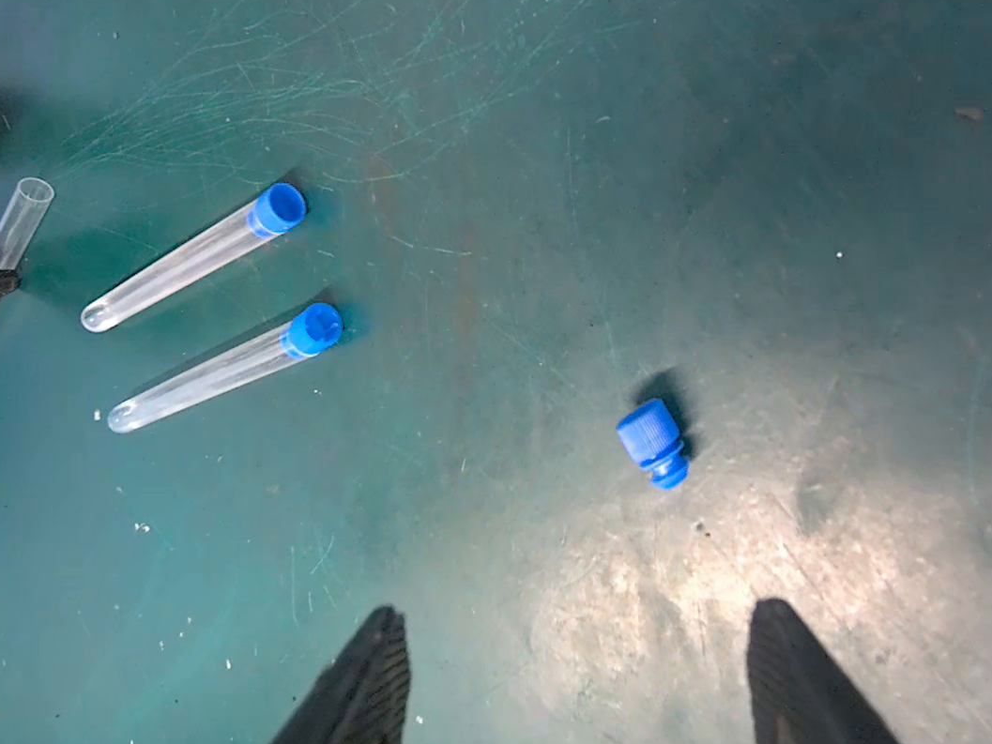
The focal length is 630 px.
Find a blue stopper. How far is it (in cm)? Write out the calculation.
Location: (648, 429)
Opposite edges: (633, 411), (682, 481)
Apparent size = √((682 - 633)² + (481 - 411)²) = 85 px
Actual size ≈ 2.3 cm
Depth = focal length × actual size / apparent size = 630 × 2.3 / 85 = 17.0 cm
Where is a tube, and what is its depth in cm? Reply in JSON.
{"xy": [34, 194], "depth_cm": 34.0}
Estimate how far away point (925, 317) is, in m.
0.150
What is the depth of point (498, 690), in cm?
21.9
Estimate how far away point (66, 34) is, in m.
0.315
